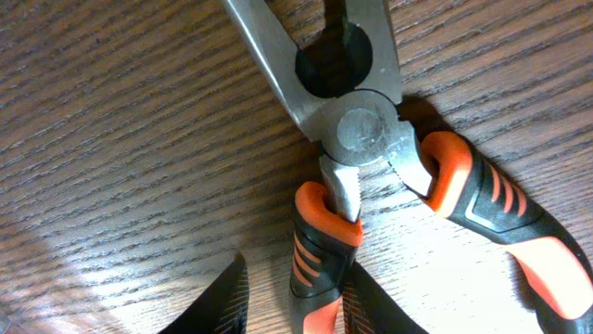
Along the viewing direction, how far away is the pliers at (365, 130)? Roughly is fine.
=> 6 cm
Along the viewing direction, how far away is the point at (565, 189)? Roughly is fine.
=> 8 cm
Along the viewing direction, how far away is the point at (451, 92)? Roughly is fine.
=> 7 cm
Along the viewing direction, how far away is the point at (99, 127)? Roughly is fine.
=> 7 cm
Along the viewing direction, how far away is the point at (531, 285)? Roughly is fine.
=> 9 cm
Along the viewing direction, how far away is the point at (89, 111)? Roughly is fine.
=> 7 cm
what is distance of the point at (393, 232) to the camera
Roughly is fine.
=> 9 cm
